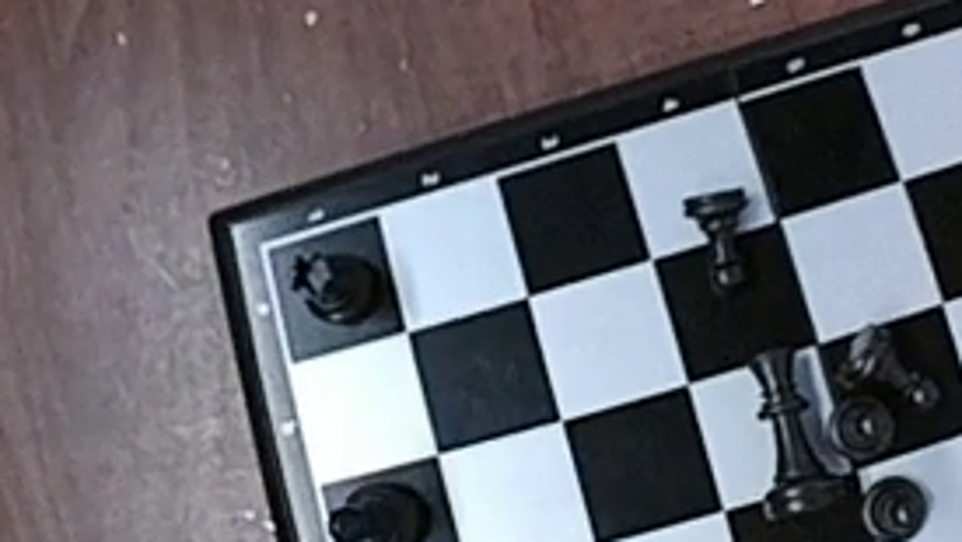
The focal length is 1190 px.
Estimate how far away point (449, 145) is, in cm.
30.4
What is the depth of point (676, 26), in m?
0.315
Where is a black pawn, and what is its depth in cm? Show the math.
Position in the image: (383, 522)
Endpoints: (330, 524), (428, 524)
Size in pixels = 428 - 330 = 98 px
Real size ≈ 2.4 cm
Distance from the camera = focal length × real size / size in pixels = 1190 × 2.4 / 98 = 29.1 cm
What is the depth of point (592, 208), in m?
0.292
